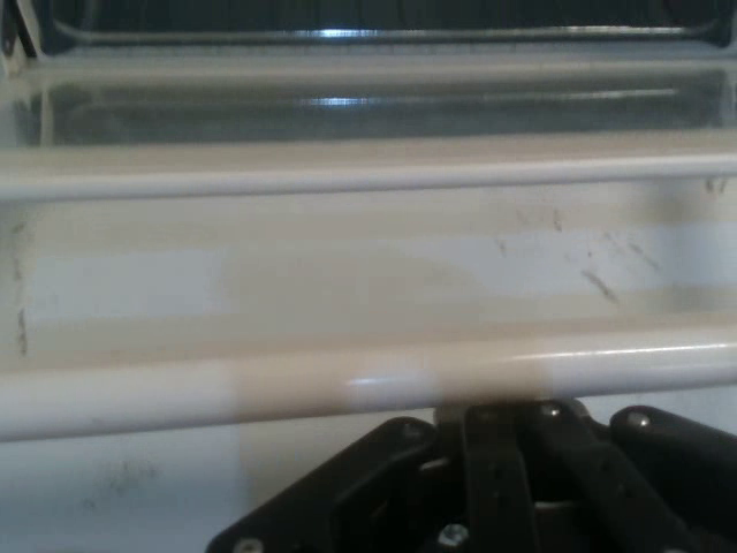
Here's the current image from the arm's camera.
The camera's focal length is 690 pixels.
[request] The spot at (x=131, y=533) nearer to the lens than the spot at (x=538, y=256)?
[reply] Yes
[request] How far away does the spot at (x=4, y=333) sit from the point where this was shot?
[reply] I'd estimate 31.4 centimeters.
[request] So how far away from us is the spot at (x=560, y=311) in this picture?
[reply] I'd estimate 33.3 centimeters.
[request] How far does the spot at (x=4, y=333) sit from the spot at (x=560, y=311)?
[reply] Estimated: 25.5 centimeters.
